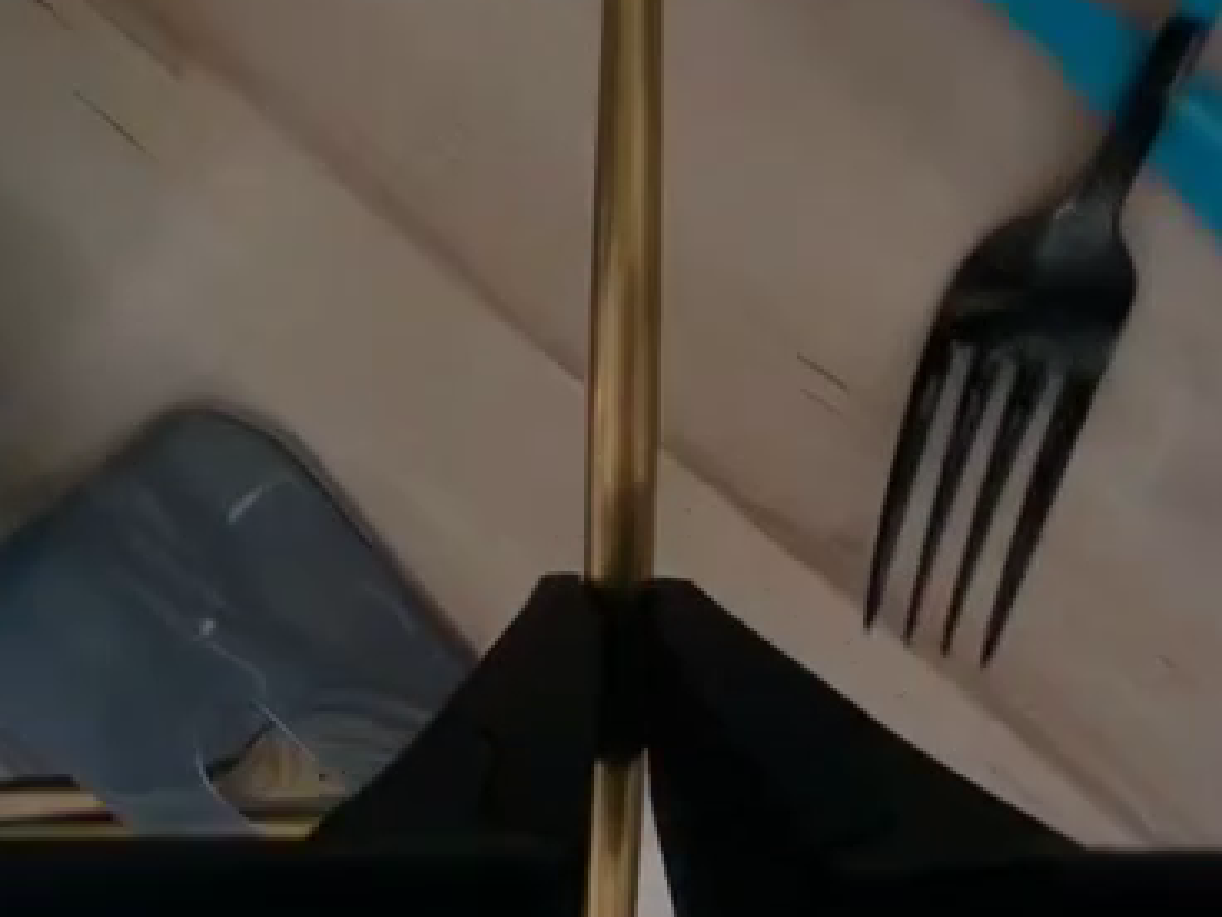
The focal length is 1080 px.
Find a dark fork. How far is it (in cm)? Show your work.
Position in the image: (1031, 323)
Opposite edges: (949, 290), (1110, 354)
Span in pixels = √((1110 − 949)² + (354 − 290)²) = 173 px
True span ≈ 2.4 cm
Depth = focal length × true span ÷ span in pixels = 1080 × 2.4 ÷ 173 = 15.0 cm
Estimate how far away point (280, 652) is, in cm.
20.5
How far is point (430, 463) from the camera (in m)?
0.201
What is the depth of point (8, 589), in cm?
19.0
